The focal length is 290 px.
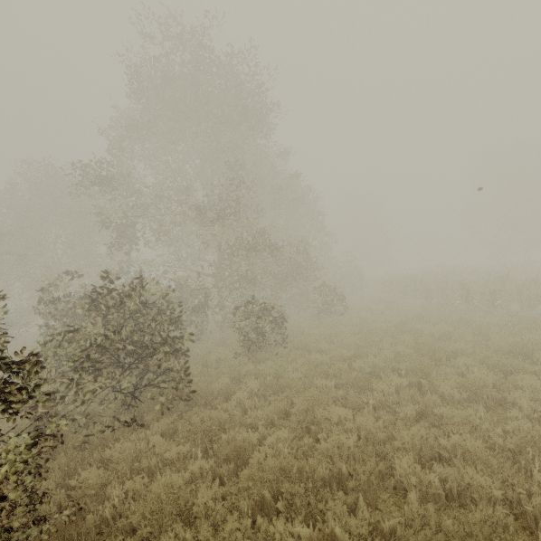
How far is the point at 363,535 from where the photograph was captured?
3.28 m

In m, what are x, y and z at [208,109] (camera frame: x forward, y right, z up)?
(15.99, -3.43, 8.97)

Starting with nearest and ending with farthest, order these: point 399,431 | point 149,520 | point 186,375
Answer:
point 149,520, point 399,431, point 186,375

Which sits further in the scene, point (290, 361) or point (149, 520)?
point (290, 361)

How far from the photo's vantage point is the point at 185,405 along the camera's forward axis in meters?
8.27

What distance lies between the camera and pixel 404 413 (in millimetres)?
5635

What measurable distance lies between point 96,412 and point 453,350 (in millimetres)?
10357

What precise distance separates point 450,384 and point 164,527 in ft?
19.7

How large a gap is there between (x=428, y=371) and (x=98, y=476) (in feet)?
24.1

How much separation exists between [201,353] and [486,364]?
1010cm

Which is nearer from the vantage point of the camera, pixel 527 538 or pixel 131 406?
pixel 527 538

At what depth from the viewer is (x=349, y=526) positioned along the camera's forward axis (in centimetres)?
348

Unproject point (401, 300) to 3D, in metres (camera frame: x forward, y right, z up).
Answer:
(22.21, 10.06, -2.33)

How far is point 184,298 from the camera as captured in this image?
15779 mm

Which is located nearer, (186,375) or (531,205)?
(186,375)

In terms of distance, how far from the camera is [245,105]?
15.1m

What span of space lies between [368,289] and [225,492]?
2956 cm

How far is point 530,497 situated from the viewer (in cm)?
369

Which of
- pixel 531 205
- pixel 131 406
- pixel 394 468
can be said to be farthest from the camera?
pixel 531 205

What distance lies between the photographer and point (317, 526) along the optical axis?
3470 millimetres

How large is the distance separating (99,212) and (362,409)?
14.3 metres
